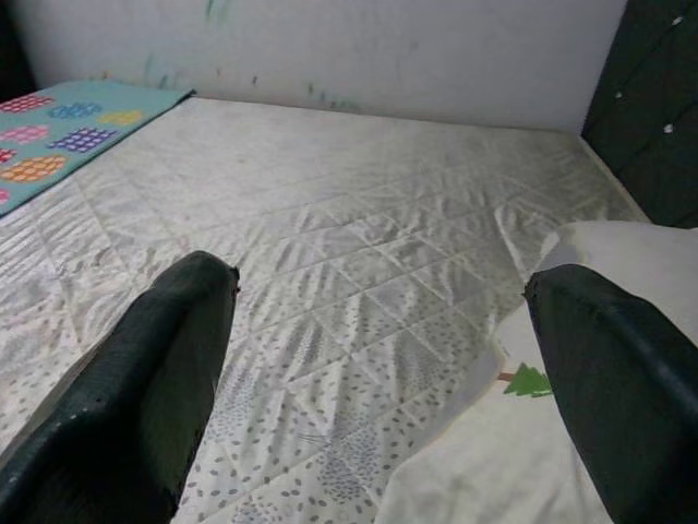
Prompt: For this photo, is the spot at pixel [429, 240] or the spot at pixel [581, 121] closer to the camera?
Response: spot at pixel [429, 240]

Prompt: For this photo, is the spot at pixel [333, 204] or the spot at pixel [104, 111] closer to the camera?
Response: spot at pixel [333, 204]

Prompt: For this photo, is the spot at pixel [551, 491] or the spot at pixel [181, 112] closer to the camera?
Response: spot at pixel [551, 491]

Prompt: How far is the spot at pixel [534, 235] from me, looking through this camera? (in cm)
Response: 85.5

